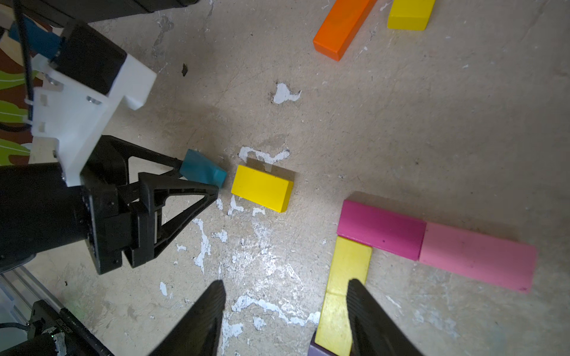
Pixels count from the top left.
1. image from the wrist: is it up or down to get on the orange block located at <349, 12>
up
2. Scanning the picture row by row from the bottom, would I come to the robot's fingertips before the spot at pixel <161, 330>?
no
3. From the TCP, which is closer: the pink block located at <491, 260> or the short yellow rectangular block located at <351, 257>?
the short yellow rectangular block
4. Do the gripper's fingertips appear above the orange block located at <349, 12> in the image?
no
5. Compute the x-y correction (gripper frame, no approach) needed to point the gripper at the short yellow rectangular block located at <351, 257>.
right: 2.2 inches, down: 1.7 inches
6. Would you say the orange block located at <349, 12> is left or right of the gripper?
right
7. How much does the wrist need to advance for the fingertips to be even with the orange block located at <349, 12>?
6.2 inches
